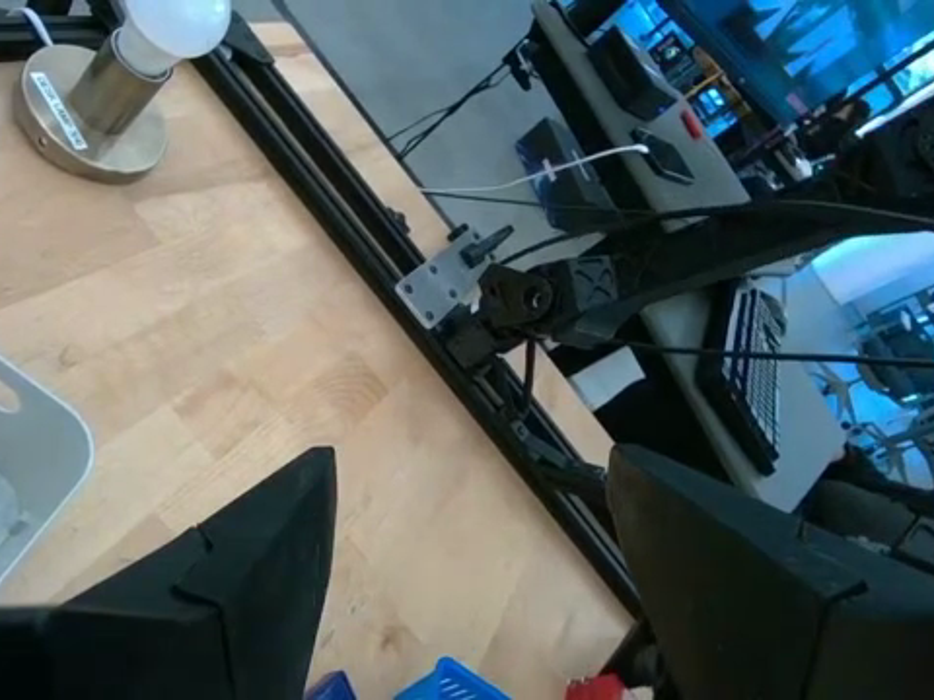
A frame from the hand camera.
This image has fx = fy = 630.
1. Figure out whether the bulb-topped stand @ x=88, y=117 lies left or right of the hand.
left
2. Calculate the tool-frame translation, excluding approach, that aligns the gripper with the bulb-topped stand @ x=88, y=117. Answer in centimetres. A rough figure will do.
left 23, up 6
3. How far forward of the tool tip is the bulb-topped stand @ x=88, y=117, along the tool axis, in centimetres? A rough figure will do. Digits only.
35
